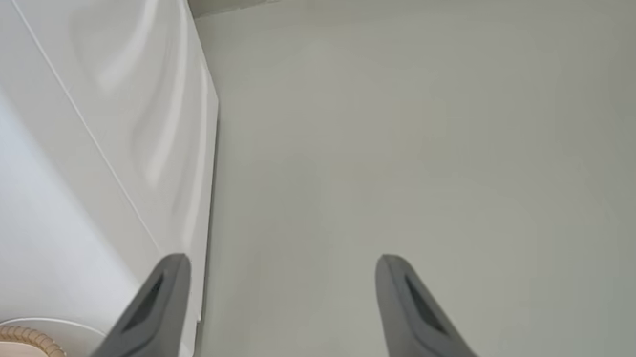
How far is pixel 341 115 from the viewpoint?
2.453 ft

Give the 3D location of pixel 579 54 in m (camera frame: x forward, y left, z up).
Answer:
(0.782, -0.394, 0.186)

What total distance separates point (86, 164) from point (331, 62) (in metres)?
0.618

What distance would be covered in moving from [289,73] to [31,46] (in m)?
0.613

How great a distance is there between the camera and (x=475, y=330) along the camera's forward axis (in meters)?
0.466

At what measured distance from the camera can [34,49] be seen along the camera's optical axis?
26.0cm

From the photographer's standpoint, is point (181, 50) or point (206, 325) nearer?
point (206, 325)

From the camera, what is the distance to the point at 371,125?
720 mm

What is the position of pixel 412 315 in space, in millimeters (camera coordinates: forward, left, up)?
(91, -18, -26)

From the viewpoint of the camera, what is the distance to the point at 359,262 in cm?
54.0

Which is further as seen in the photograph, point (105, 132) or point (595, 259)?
point (595, 259)

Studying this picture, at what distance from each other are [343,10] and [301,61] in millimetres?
187

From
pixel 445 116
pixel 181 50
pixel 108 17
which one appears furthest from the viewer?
pixel 445 116

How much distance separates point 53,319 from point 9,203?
0.144 meters

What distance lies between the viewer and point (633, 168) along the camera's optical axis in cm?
59.9

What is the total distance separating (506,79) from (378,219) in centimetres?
33.3

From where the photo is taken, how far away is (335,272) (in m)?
0.533

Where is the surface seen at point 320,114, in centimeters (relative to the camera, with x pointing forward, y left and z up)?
(75.4, 0.0, 9.9)

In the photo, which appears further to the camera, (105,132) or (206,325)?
(206,325)

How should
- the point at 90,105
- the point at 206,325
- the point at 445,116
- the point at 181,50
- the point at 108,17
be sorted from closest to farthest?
the point at 90,105
the point at 108,17
the point at 206,325
the point at 181,50
the point at 445,116

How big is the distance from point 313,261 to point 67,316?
27.4 cm

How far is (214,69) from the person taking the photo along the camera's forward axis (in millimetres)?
896

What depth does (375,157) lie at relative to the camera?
2.189ft
